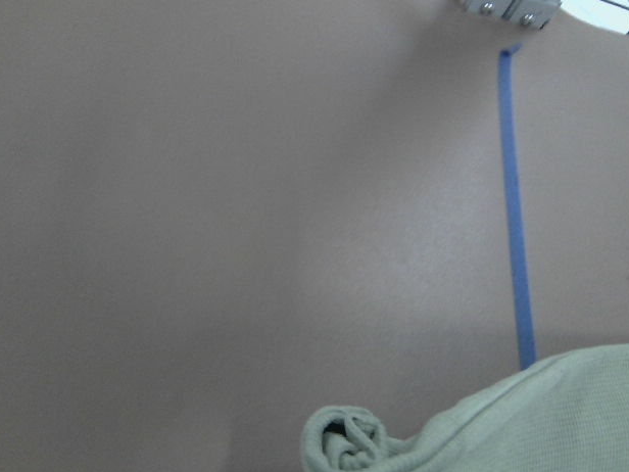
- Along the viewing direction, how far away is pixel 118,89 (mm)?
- 270 mm
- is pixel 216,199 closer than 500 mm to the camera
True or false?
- True
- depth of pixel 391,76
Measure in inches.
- 12.4 in
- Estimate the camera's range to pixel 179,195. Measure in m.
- 0.250 m
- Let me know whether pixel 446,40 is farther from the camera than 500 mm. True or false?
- False
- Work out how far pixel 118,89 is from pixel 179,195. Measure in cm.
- 7.6 cm
